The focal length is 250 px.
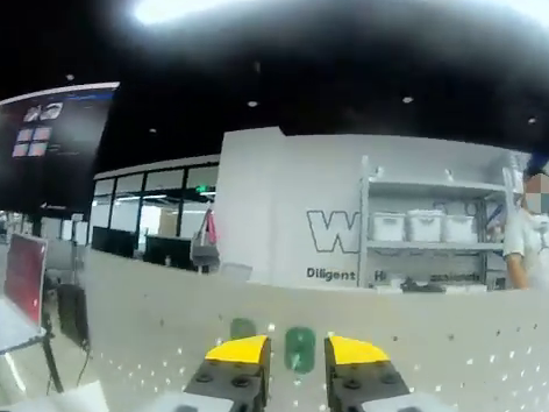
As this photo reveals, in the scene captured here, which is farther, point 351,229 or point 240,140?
point 240,140

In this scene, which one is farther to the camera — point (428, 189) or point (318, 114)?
point (318, 114)

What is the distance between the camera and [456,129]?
219.3 cm

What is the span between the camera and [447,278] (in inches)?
82.82

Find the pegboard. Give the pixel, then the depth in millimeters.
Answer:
(465, 343), 133 millimeters

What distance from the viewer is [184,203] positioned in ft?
12.86

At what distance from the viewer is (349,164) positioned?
267.0 centimetres

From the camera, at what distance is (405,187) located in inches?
78.43

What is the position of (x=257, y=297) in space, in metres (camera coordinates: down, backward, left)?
(0.077, -0.199, 0.015)

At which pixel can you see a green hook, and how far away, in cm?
[300, 348], 17.9 cm

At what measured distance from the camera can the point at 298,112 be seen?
8.494 feet

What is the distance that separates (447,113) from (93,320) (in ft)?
9.82

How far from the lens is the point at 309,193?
2.74m

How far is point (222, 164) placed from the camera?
118.06 inches

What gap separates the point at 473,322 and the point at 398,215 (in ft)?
6.38

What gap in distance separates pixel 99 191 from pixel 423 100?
21.211ft

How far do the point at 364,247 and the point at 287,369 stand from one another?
1904 mm

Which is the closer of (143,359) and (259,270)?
(143,359)

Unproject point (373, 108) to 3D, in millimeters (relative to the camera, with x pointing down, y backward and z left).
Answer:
(-1043, -2301, -1025)
